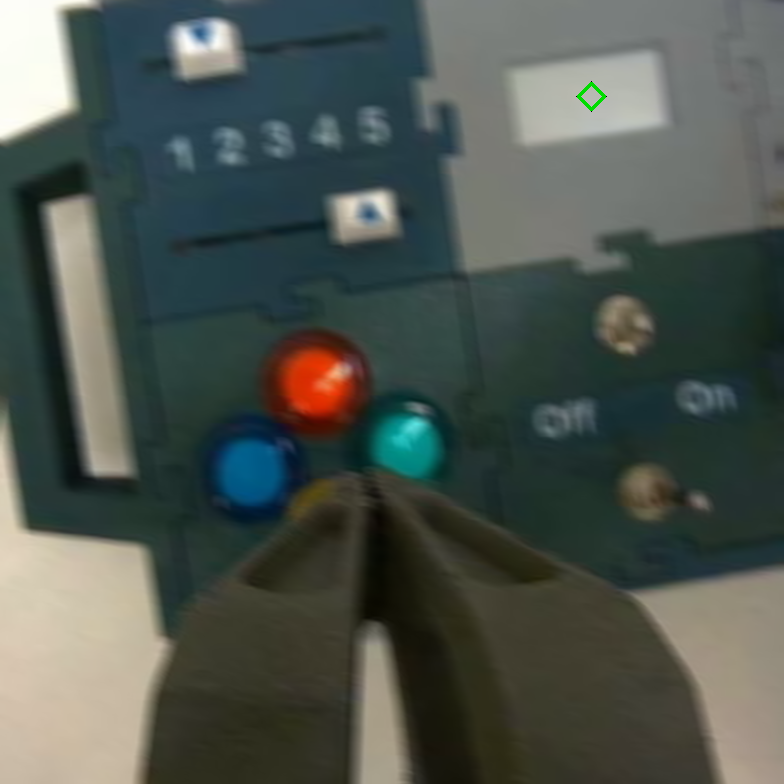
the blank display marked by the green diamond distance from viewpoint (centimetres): 23
